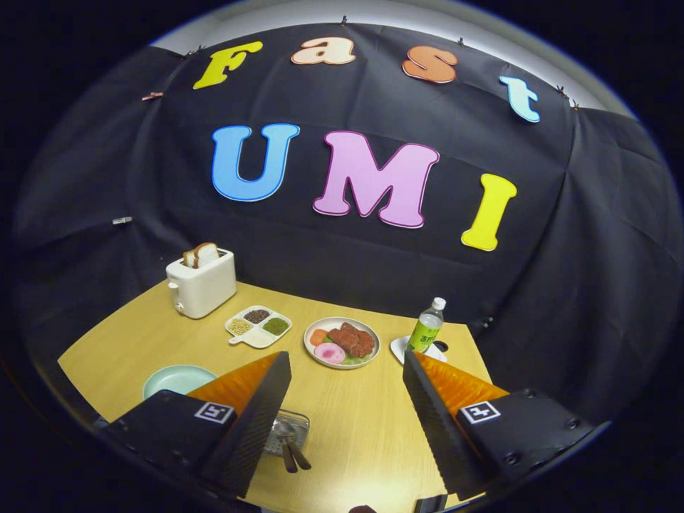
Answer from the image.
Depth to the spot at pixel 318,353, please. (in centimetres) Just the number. 51.7
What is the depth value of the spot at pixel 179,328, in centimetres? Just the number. 51.2
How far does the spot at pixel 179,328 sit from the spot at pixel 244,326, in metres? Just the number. 0.206
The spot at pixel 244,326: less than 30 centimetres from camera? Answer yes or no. no
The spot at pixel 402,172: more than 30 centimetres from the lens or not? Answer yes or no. yes
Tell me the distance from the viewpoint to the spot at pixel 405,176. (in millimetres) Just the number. 619
